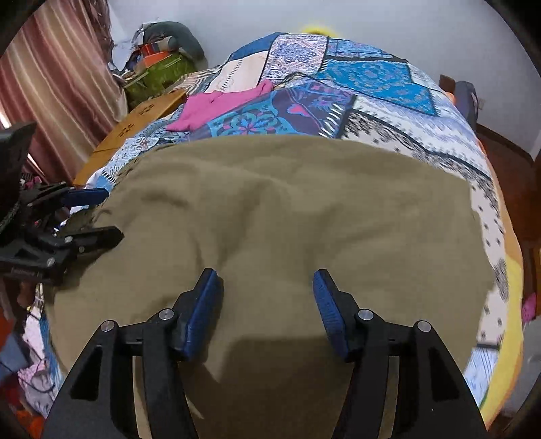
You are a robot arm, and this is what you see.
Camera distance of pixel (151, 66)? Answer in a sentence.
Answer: I'd say 995 millimetres.
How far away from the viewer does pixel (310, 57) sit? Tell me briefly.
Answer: Estimated at 431 millimetres.
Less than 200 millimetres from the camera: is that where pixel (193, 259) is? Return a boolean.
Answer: true
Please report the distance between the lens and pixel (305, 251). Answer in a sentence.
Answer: The depth is 126 millimetres.
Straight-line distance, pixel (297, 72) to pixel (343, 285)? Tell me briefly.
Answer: approx 482 millimetres
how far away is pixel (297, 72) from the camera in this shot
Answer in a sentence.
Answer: Pixel (297, 72) sits about 390 millimetres away.
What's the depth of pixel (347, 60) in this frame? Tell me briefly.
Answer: 396 millimetres, roughly.
